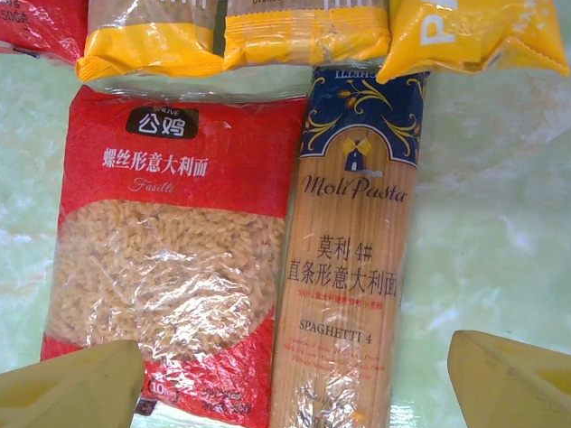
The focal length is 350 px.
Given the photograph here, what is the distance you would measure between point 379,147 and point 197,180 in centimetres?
12.1

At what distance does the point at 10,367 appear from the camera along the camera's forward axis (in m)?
0.284

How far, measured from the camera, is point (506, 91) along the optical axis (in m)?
0.241

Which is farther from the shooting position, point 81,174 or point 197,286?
point 81,174

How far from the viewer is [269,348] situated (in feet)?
0.761

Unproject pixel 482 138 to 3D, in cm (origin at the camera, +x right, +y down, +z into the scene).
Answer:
(13.6, -5.2, 24.0)

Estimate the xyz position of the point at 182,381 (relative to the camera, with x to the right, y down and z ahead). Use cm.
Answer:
(-6.6, 10.8, 22.5)

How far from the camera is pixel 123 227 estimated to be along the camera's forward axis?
240 mm

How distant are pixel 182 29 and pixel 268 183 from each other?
0.341 feet

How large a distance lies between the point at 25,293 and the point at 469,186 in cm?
35.5

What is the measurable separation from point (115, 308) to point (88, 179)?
0.301 ft

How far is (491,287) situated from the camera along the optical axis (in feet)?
0.750

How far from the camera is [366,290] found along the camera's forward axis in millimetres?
211

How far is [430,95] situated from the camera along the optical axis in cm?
25.0

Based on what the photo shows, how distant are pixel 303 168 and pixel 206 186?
6.6 cm

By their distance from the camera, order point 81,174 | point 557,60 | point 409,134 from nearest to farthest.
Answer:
point 557,60, point 409,134, point 81,174

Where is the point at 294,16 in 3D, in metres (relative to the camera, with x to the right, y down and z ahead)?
(0.004, -0.100, 0.176)

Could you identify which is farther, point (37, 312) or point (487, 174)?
point (37, 312)

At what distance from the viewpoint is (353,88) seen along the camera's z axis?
230 millimetres

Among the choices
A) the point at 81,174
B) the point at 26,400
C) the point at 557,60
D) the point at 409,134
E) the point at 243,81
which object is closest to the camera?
the point at 26,400

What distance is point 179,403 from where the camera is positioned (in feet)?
0.741

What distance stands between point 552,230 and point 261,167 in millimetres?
195

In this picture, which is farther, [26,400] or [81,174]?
[81,174]
